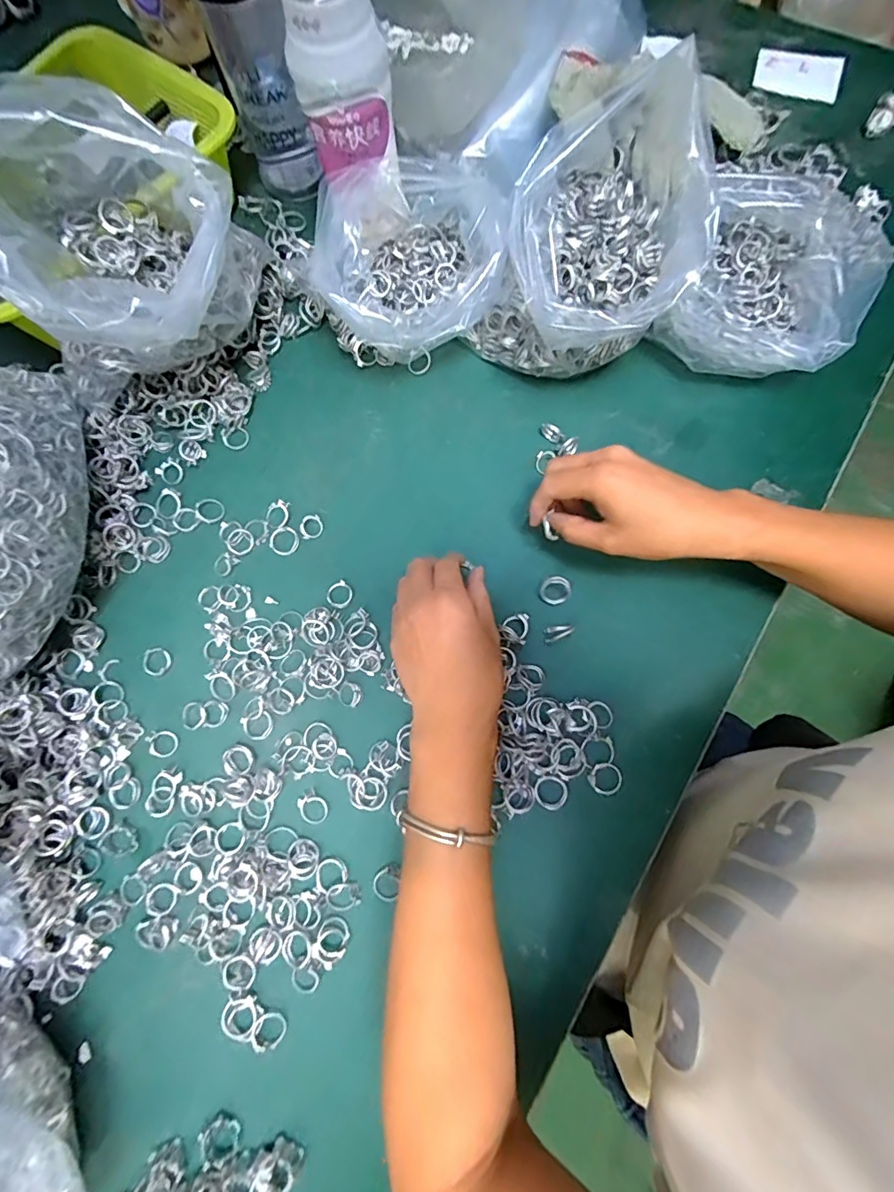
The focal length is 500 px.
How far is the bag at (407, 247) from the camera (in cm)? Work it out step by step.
Edge pixels: (407, 156), (407, 363)
Actual size ≈ 16.5 cm
Size in the image = 363 − 156 = 207 px
Depth = focal length × actual size / size in the image = 500 × 16.5 / 207 = 39.9 cm
